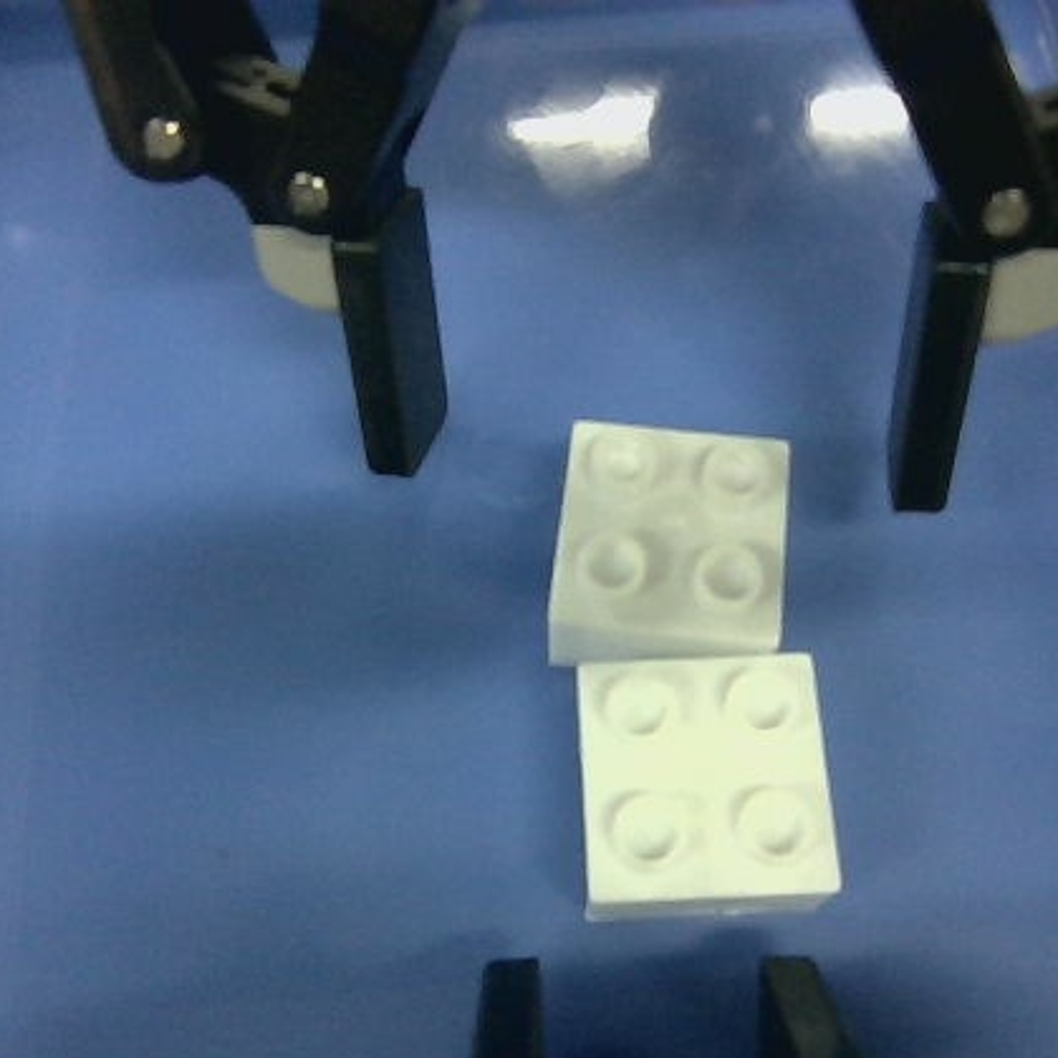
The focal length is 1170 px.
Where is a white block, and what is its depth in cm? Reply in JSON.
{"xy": [672, 523], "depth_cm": 16.1}
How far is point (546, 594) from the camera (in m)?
0.180
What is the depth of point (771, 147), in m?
0.211
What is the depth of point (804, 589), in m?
0.179
